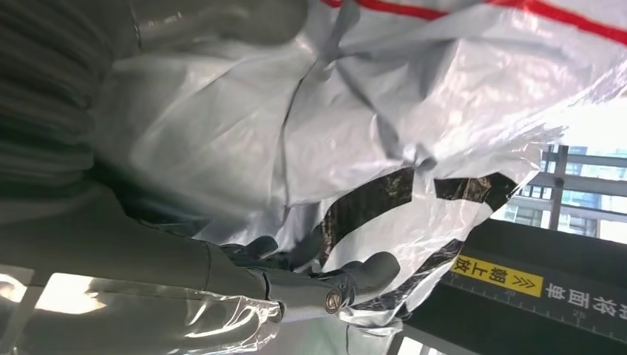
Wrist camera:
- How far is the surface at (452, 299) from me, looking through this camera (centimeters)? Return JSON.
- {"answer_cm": 28.4}
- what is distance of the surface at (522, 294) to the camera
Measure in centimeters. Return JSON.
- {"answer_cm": 26.6}
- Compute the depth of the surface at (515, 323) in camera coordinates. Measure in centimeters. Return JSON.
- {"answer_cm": 25.3}
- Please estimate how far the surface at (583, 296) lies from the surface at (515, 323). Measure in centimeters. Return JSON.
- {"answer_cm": 5.6}
